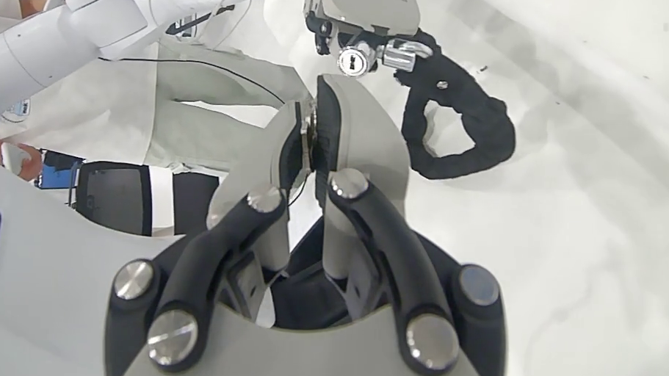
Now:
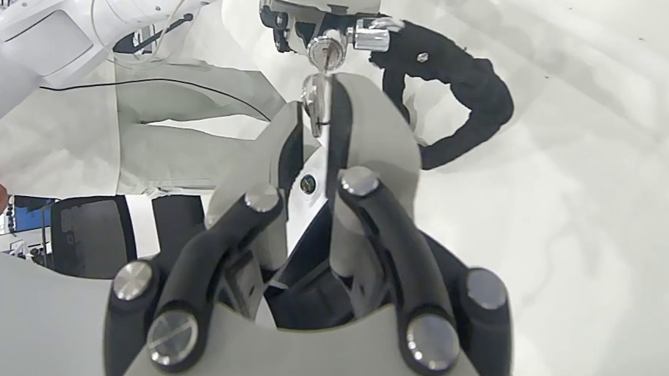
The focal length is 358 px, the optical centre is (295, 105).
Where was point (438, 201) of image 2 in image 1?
[444, 214]
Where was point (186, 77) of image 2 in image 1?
[222, 63]
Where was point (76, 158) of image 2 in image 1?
[113, 124]
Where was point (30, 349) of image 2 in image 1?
[59, 279]
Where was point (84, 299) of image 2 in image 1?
[109, 248]
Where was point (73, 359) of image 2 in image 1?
[93, 295]
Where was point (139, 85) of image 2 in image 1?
[178, 65]
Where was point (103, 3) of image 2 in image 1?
out of view
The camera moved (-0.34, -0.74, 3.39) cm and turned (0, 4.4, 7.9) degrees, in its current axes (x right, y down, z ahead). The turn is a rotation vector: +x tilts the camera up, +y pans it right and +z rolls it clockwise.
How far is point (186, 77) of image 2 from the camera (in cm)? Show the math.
Same point in image 1: (222, 63)
Lens distortion: small
Without the rotation = (222, 63) rotated by (0, -4.4, -7.9) degrees = (188, 75)
Disparity in x = 188 - 186 = 2 px, too small to triangulate
Depth by eye ~ 99.3 cm
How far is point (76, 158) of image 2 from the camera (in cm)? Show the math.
Same point in image 1: (113, 124)
Lens distortion: too large to triangulate
Depth by eye ~ 76.3 cm
